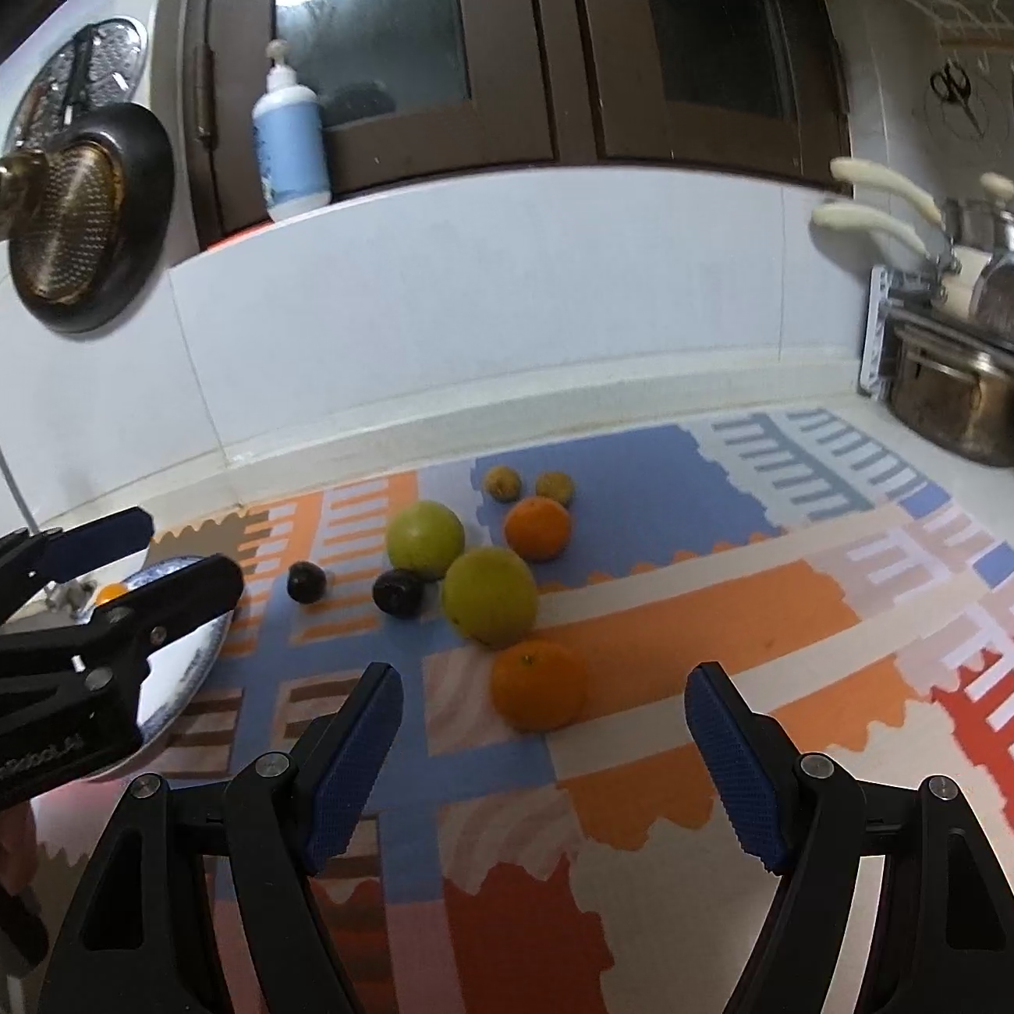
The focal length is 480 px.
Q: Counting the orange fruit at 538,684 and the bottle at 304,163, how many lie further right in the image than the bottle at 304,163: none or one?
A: One
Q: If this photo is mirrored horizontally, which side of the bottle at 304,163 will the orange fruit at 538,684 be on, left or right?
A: Left
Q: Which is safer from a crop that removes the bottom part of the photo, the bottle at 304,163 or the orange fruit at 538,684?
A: The bottle
